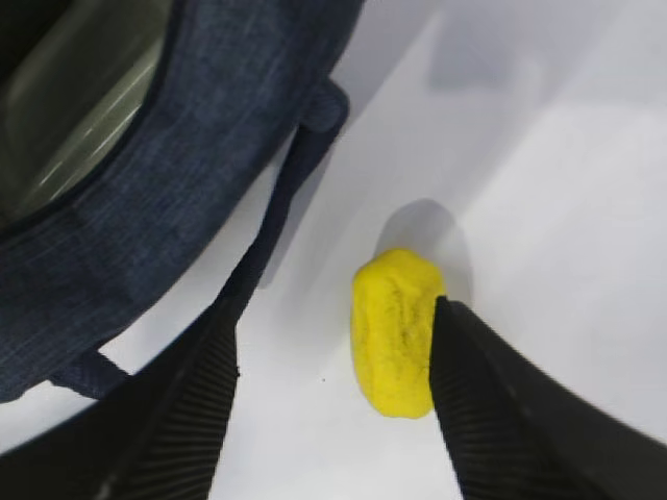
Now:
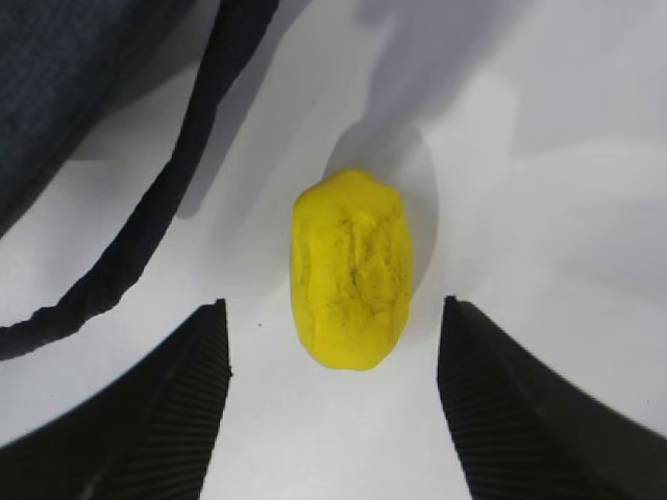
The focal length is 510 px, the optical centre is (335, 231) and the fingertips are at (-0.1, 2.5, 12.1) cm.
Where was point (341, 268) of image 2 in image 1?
[394, 330]
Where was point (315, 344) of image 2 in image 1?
[374, 395]
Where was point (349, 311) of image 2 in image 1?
[402, 367]
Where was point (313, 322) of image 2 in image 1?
[372, 375]
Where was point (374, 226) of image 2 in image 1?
[420, 295]
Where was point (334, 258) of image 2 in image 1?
[387, 322]
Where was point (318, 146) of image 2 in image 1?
[372, 229]
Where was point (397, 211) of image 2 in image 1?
[438, 283]
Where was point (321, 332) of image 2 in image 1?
[379, 385]
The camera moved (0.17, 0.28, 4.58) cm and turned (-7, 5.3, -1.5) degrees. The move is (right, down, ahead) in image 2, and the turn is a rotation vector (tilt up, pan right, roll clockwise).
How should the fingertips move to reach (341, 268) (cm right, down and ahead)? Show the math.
Same point in image 1: (394, 330)
Lens distortion: small
With the camera's turn undone = (394, 330) rotated by (7, -5.3, 1.5) degrees = (344, 267)
Disparity in x = 344 - 341 = 3 px, too small to triangulate
Depth ~ 17.1 cm
Right of the camera = (x - centre x) * depth / focal length = (341 - 335) * 17.1 / 510 = 0.2 cm
Down from the camera = (y - centre y) * depth / focal length = (268 - 231) * 17.1 / 510 = 1.2 cm
Offset = (right, down, depth) - fingertips = (0.2, 1.2, 17.1) - (-0.1, 2.5, 12.1) = (0.3, -1.3, 5.0) cm
Between the fingers? no
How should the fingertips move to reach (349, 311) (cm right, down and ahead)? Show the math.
Same point in image 1: (402, 367)
Lens distortion: small
With the camera's turn undone = (402, 367) rotated by (7, -5.3, 1.5) degrees = (351, 302)
Disparity in y = 302 - 311 = -9 px, too small to triangulate
Depth ~ 17.0 cm
Right of the camera = (x - centre x) * depth / focal length = (349 - 335) * 17.0 / 510 = 0.5 cm
Down from the camera = (y - centre y) * depth / focal length = (311 - 231) * 17.0 / 510 = 2.7 cm
Offset = (right, down, depth) - fingertips = (0.5, 2.7, 17.0) - (-0.1, 2.5, 12.1) = (0.6, 0.2, 4.9) cm
Between the fingers? no
